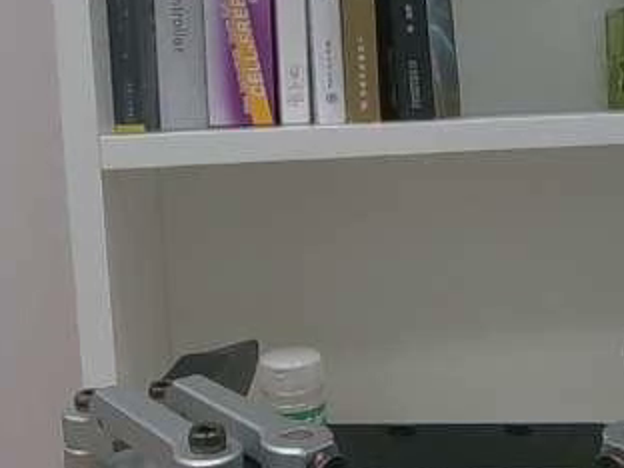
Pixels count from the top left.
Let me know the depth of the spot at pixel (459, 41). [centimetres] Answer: 66.8 cm.
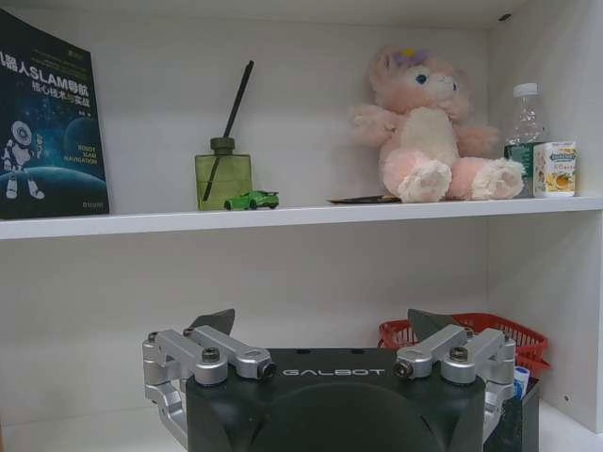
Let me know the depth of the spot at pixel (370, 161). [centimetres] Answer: 68.9 cm.
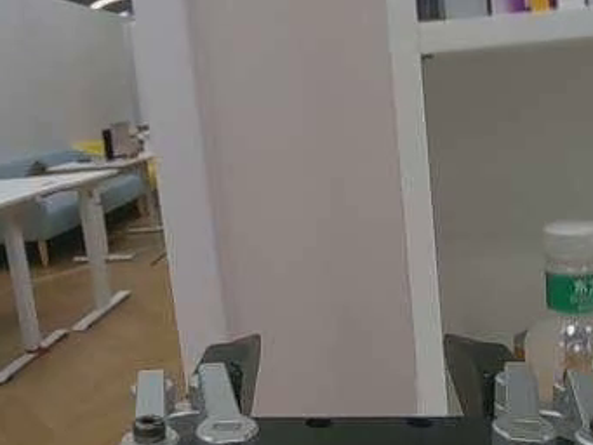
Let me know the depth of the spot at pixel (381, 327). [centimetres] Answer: 70.7 cm.
